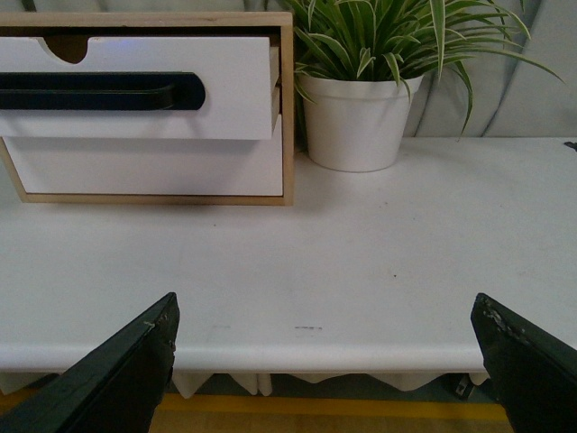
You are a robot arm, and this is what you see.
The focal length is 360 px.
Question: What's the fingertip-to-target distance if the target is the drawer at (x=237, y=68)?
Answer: 23.2 cm

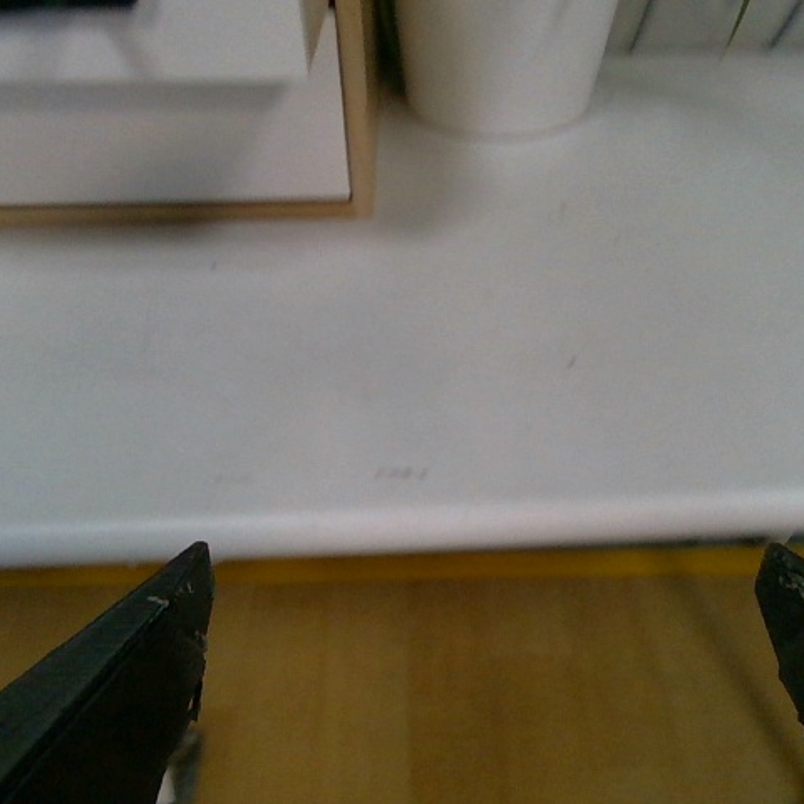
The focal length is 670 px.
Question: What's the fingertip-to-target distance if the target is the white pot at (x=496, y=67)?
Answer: 41.8 cm

